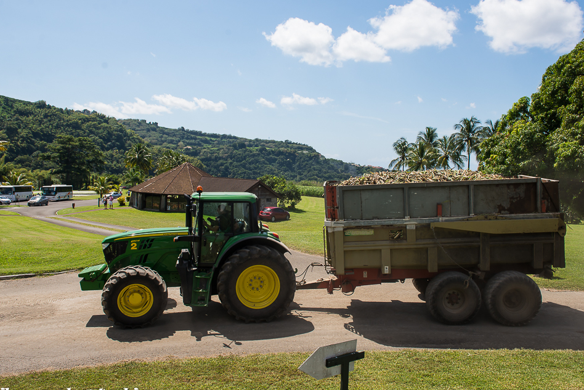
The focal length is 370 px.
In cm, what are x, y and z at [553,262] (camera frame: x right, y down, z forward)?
(562, 144, 783)

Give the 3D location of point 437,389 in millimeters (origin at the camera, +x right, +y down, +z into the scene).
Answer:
(2058, 2753, 5179)

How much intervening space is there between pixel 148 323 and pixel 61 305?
316 centimetres

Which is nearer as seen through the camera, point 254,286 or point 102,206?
point 254,286

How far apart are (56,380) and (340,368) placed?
4.50 m

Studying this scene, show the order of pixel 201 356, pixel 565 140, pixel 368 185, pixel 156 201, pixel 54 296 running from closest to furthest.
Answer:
pixel 201 356 < pixel 368 185 < pixel 54 296 < pixel 565 140 < pixel 156 201

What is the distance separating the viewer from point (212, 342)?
22.7 feet

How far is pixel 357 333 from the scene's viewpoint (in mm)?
7466

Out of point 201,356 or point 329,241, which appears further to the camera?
point 329,241

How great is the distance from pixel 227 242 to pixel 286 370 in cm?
315

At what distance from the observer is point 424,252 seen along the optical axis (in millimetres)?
7853

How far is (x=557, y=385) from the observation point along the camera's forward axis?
521cm

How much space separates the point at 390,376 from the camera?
18.3 ft

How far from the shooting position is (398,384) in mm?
5343

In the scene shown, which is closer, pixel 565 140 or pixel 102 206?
pixel 565 140

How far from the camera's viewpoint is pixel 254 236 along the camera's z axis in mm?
8046

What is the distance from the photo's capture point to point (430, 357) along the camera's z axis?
6205 mm

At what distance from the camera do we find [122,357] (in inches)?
248

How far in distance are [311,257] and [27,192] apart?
59.1m

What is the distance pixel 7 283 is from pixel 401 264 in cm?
1136

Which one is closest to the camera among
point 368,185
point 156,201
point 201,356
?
point 201,356

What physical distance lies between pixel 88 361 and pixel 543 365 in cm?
746

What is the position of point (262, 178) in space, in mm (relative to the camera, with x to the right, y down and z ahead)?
(-4331, -2319, 53186)
